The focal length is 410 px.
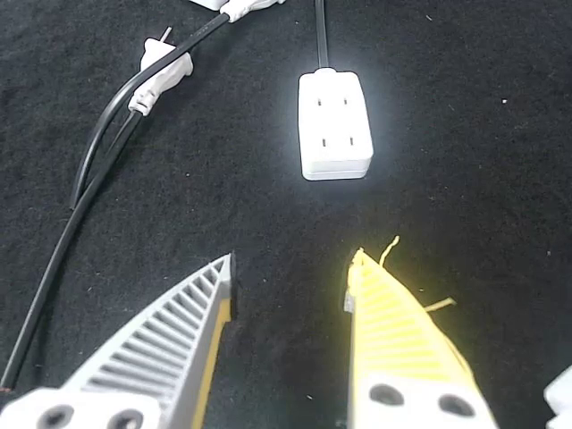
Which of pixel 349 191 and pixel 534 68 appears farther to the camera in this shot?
pixel 534 68

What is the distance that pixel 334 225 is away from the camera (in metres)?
0.181

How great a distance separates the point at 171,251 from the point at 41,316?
57 mm

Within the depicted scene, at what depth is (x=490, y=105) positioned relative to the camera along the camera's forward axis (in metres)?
0.210

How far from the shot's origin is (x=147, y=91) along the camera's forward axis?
0.193 meters

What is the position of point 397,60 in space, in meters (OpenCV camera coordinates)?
(0.066, -0.080, 0.221)

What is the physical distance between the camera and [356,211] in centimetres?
18.4

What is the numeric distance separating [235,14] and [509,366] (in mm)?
210

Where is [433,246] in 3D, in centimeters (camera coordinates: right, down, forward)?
(7.0, 1.7, 18.0)

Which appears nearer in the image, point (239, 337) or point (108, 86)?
point (239, 337)

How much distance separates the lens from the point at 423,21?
0.233m

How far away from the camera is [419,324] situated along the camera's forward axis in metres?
0.097

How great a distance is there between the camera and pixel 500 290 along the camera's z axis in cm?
17.5

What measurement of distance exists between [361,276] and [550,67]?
0.186 metres

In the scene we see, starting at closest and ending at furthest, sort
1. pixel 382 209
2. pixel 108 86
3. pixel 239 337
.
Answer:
1. pixel 239 337
2. pixel 382 209
3. pixel 108 86

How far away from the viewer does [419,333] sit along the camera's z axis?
9.4 centimetres

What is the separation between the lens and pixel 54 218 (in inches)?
7.16

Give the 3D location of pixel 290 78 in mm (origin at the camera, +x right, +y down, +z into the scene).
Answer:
(8, -69, 215)

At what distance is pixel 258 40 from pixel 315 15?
0.038 metres

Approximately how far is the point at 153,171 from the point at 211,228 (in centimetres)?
4.1

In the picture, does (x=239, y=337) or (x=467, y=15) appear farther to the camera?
(x=467, y=15)

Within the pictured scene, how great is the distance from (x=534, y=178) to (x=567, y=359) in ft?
0.270

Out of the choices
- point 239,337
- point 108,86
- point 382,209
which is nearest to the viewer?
point 239,337
